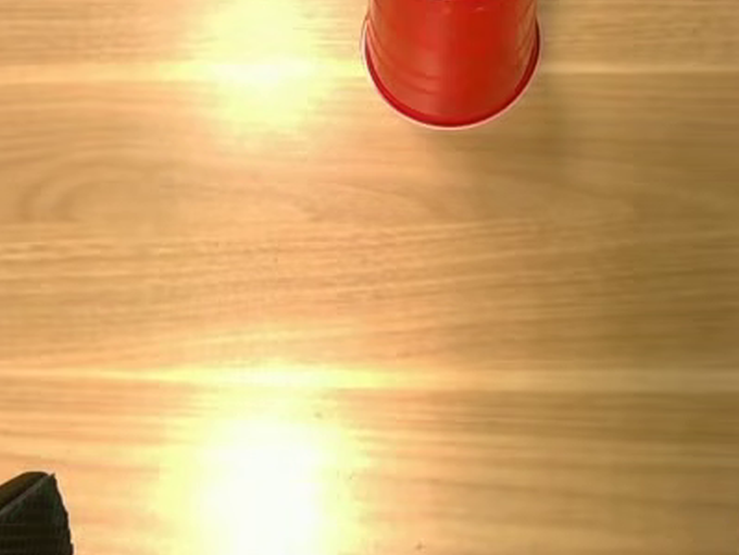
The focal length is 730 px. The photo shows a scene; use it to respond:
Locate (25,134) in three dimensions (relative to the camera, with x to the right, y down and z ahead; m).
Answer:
(-0.188, -0.078, 0.401)

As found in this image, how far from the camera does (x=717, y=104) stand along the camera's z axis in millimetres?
370

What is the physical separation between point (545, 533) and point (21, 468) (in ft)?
0.88

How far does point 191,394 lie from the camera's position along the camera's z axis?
37.7 centimetres

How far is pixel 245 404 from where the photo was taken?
37.4 centimetres

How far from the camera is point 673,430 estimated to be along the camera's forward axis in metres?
0.35

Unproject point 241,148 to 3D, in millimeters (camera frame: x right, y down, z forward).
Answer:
(-68, -69, 390)

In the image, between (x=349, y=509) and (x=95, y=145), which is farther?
(x=95, y=145)

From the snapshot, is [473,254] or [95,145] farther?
[95,145]

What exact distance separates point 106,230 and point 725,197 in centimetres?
32.5

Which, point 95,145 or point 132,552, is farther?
point 95,145

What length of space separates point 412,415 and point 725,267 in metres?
0.18

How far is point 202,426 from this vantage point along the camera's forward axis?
37.5cm

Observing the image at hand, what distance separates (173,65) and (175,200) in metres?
0.08

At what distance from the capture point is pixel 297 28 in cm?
39.4

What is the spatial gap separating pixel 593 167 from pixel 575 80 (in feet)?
0.16

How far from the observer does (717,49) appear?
1.226ft

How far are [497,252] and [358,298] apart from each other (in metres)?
0.07

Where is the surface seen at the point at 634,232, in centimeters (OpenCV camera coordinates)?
(13.6, -2.3, 36.7)

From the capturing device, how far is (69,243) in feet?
1.28

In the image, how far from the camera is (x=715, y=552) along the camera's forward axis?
34.6cm
